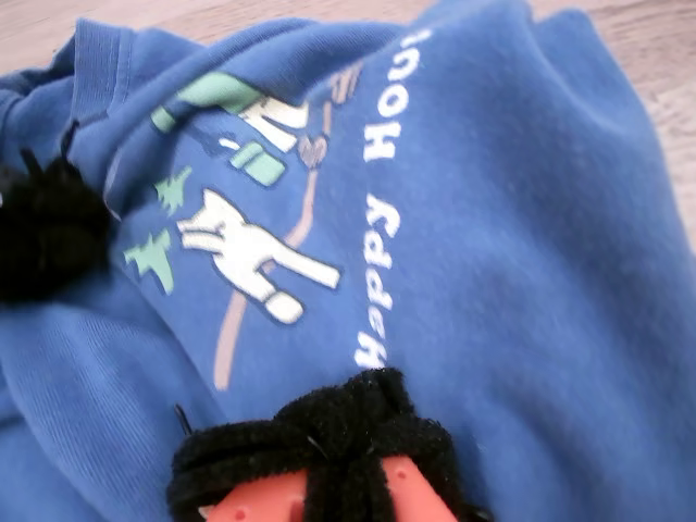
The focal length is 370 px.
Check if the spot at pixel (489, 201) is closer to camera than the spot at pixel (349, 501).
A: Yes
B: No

B

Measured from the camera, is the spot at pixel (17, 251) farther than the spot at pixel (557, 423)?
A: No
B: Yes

B

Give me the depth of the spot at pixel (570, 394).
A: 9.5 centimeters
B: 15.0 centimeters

A

